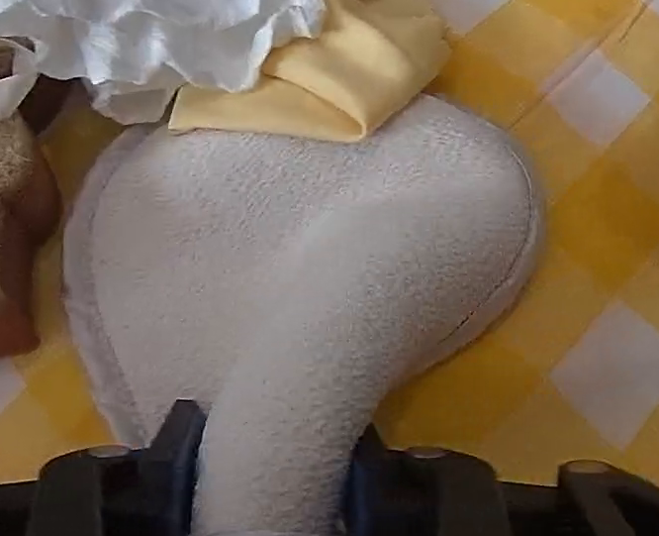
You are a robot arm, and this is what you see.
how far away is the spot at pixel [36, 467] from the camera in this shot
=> About 15.7 centimetres.
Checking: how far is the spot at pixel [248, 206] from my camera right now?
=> About 17.5 centimetres.
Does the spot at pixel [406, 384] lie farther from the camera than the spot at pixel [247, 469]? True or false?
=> True.
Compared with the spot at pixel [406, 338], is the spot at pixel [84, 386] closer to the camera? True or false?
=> False.
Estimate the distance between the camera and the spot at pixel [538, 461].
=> About 16.3 centimetres.
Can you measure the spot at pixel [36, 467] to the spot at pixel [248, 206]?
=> About 7.9 centimetres.
